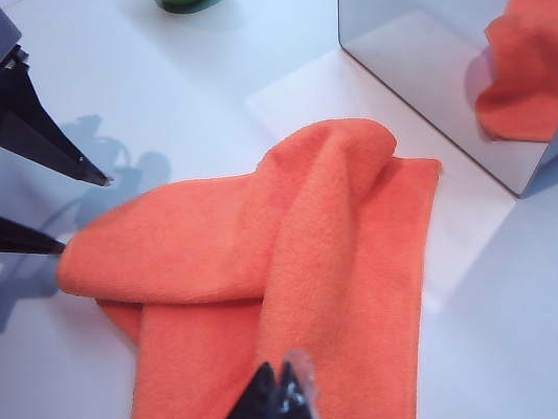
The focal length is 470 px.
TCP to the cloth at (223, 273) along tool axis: 0.145 m
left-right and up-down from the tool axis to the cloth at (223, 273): Left by 0.052 m and down by 0.105 m
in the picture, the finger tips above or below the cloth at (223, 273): Below
